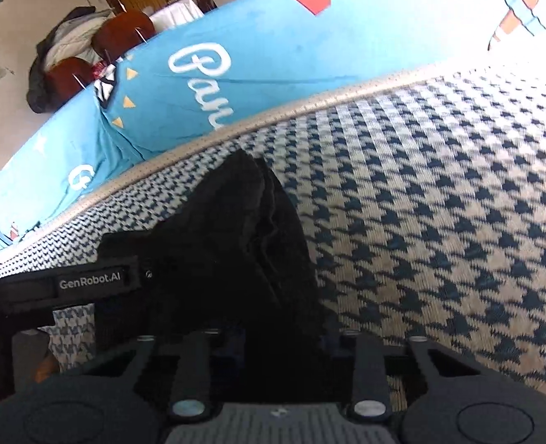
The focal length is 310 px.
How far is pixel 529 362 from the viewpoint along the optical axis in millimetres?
100

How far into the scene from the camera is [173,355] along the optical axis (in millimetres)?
78

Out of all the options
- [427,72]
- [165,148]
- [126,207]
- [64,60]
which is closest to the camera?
[427,72]

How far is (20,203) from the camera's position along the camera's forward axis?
51.4 centimetres

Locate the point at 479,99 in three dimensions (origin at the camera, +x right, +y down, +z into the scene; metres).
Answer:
(0.212, -0.133, 0.249)

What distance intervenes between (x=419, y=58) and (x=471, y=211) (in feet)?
0.85

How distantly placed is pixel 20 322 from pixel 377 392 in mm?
168

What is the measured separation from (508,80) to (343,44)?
20.8 centimetres

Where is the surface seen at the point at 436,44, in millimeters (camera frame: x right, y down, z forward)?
(209, -236, 310)

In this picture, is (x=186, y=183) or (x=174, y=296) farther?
(x=186, y=183)

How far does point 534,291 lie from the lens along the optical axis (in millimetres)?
122

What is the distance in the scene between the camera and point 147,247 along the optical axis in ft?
0.58

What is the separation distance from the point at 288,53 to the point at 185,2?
5.473ft

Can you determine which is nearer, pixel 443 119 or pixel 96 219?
pixel 443 119

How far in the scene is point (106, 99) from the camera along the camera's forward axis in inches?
15.67

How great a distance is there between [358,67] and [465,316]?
322mm

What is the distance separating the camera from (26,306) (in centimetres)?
10.8

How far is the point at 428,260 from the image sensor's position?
168 mm

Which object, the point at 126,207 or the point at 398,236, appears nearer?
the point at 398,236

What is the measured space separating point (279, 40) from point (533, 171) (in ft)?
1.04

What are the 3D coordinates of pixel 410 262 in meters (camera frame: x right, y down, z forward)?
(0.083, 0.024, 0.173)

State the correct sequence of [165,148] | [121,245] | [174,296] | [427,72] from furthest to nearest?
[165,148] > [427,72] > [121,245] > [174,296]

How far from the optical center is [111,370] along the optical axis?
69 mm
